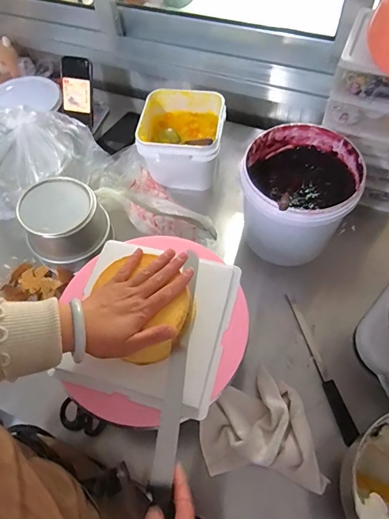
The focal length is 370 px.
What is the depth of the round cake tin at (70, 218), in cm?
71.0
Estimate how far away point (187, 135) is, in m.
0.743
